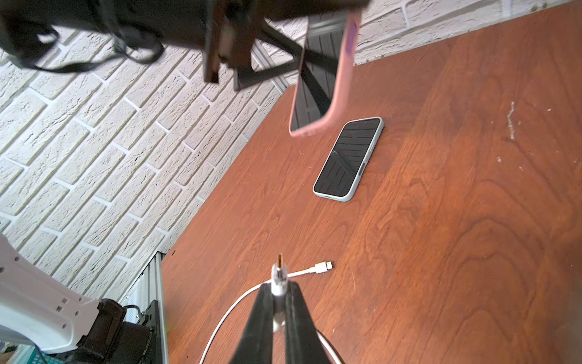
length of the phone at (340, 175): 15.7 cm
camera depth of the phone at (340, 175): 33.4 cm
